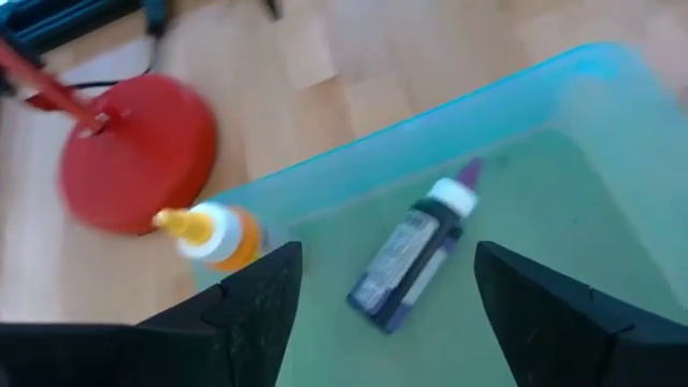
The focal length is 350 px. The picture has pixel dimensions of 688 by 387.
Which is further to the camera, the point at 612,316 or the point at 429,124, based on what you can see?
the point at 429,124

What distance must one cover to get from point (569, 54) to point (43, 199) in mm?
431

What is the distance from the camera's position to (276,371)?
85 millimetres

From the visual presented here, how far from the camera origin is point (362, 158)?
25.8cm

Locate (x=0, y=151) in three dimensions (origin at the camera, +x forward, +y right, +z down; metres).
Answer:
(0.349, -0.351, -0.046)

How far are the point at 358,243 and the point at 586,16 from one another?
23.0cm

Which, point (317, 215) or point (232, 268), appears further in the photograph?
point (317, 215)

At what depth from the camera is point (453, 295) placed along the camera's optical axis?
0.707 ft

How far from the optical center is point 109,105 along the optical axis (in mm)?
287

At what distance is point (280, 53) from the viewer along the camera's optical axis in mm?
303

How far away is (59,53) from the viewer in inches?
14.72

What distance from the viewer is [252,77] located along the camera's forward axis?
303 mm

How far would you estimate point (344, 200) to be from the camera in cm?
25.1

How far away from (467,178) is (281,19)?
0.219 m

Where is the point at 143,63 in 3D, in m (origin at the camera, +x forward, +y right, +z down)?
(0.339, -0.200, -0.131)

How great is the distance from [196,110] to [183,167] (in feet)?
0.157

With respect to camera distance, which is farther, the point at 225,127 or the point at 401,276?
the point at 225,127
